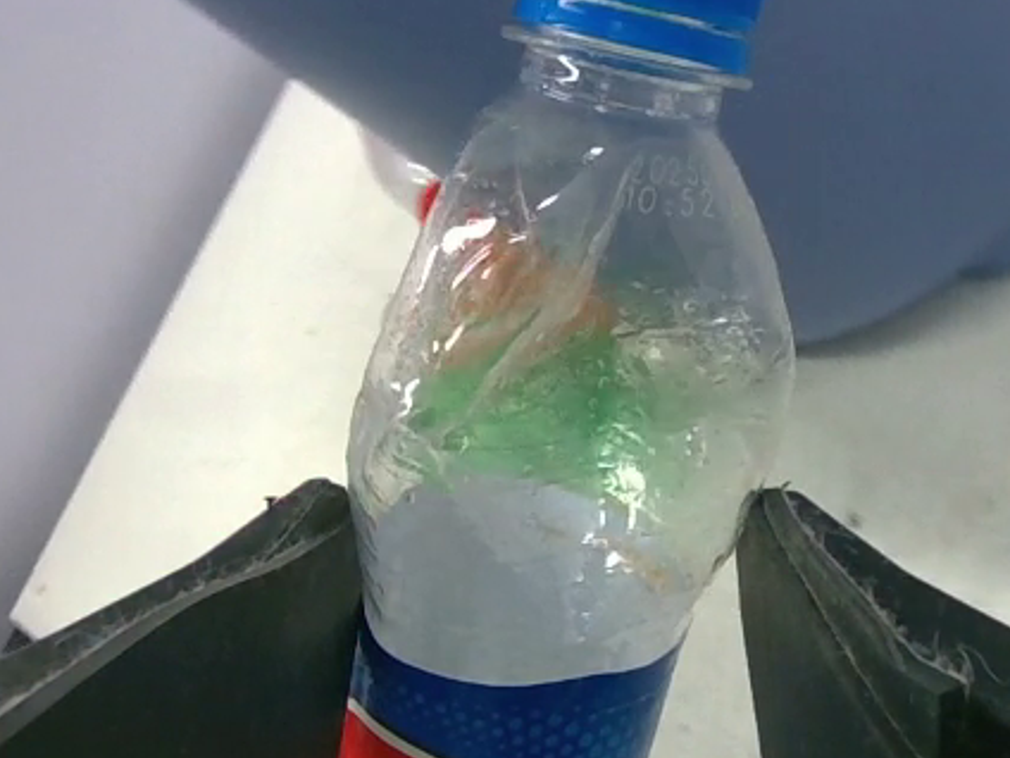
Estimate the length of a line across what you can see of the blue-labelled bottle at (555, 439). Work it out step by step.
Actual size ~ 5.0 cm
Edge pixels: (368, 377), (741, 502)
Size in pixels = sqrt((741 - 368)**2 + (502 - 377)**2) = 393 px
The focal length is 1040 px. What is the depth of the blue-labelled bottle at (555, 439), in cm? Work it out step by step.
Distance from the camera = focal length * actual size / size in pixels = 1040 * 5.0 / 393 = 13.2 cm
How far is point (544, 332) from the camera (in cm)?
12.0
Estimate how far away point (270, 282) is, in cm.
70.3
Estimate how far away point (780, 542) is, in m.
0.121
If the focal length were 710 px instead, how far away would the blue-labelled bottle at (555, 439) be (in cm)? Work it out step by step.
Distance from the camera = focal length * actual size / size in pixels = 710 * 5.0 / 393 = 9.0 cm
